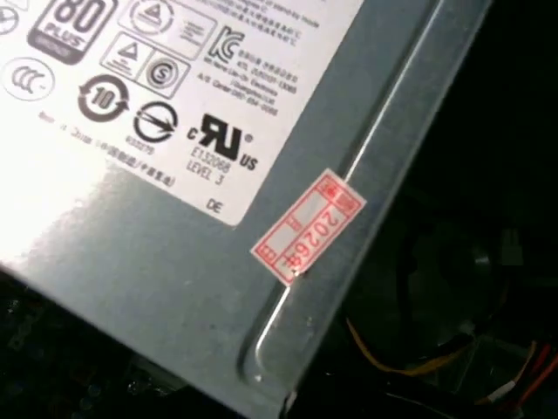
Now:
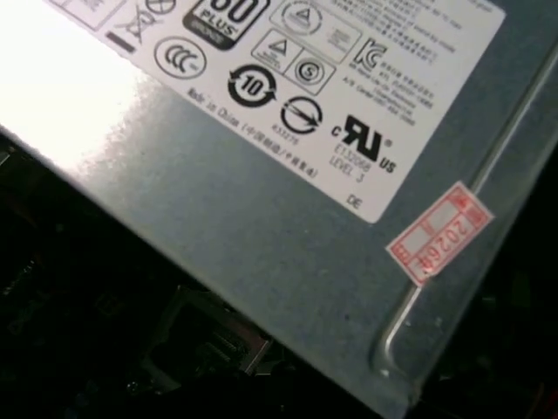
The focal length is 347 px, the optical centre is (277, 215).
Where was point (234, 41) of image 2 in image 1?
[82, 52]
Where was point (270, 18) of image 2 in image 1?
[119, 21]
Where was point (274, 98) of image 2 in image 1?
[126, 107]
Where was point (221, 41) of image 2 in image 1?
[68, 54]
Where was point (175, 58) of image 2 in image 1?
[22, 80]
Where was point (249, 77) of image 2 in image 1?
[100, 89]
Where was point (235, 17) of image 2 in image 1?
[82, 25]
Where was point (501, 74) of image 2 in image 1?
[372, 44]
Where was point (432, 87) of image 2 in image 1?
[296, 70]
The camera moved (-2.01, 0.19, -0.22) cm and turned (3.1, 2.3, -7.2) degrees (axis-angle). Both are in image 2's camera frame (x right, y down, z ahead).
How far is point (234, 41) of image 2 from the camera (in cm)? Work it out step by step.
Same point in image 1: (82, 52)
Lens distortion: small
Corrected for the turn = (82, 52) rotated by (-3.1, -2.3, 7.2) degrees = (90, 47)
Parallax in x = 90 - 234 = -144 px
Pixels from centre = 90 - 277 = -187 px
Depth = (focal length · move right - pixels from centre · move ahead) / parallax = (347 · (-2.01) - (-187) · (-0.22)) / (-144) = (-697.47 - 41.14) / (-144) = -738.61 / (-144) = 5.1 cm
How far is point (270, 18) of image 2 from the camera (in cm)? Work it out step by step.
Same point in image 1: (119, 21)
Lens distortion: small
Corrected for the turn = (119, 21) rotated by (-3.1, -2.3, 7.2) degrees = (131, 23)
Parallax in x = 131 - 270 = -139 px
Pixels from centre = 131 - 277 = -146 px
Depth = (focal length · move right - pixels from centre · move ahead) / parallax = (347 · (-2.01) - (-146) · (-0.22)) / (-139) = (-697.47 - 32.12) / (-139) = -729.59 / (-139) = 5.2 cm
